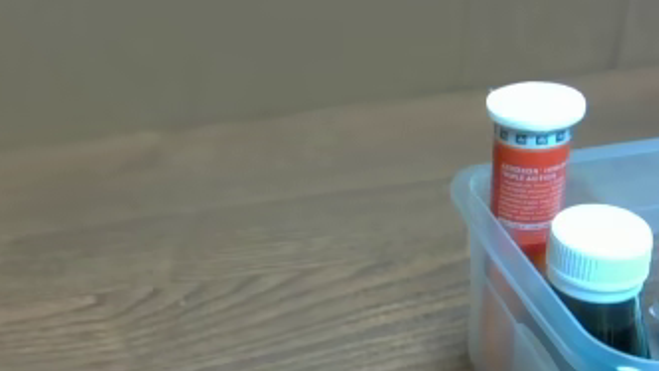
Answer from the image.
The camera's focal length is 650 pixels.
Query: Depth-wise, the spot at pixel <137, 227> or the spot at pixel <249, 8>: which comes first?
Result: The spot at pixel <137, 227>.
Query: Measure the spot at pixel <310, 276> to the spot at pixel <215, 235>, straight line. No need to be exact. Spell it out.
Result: Eight centimetres.
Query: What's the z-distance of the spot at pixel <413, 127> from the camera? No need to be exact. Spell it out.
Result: Fifty-seven centimetres.
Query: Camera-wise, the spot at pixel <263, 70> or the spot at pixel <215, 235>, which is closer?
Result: The spot at pixel <215, 235>.
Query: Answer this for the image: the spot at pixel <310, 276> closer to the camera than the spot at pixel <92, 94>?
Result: Yes.
